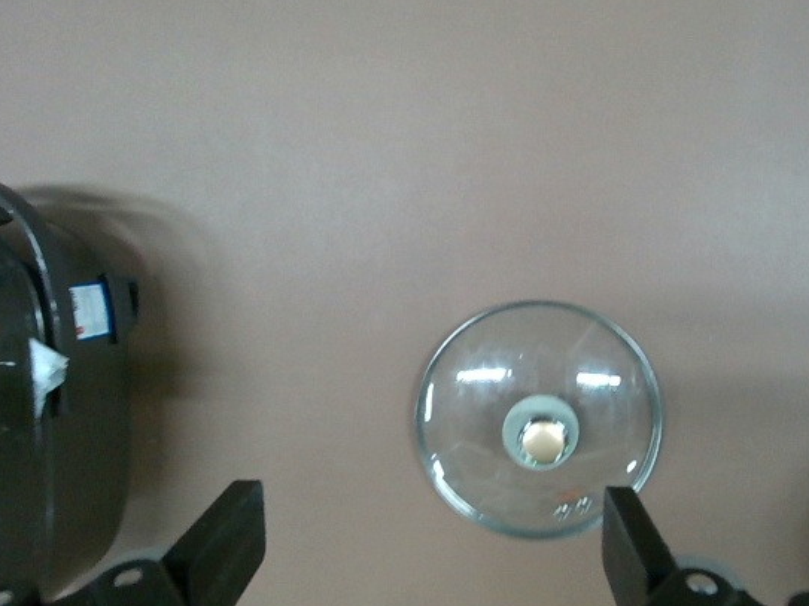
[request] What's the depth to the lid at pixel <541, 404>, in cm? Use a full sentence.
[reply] From where the picture was taken, the lid at pixel <541, 404> is about 53.0 cm away.
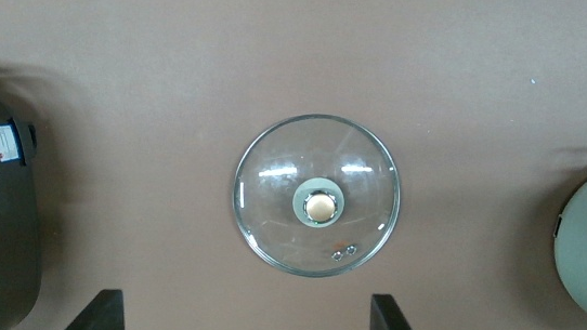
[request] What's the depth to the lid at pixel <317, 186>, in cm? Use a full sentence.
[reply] From where the picture was taken, the lid at pixel <317, 186> is about 56.6 cm away.
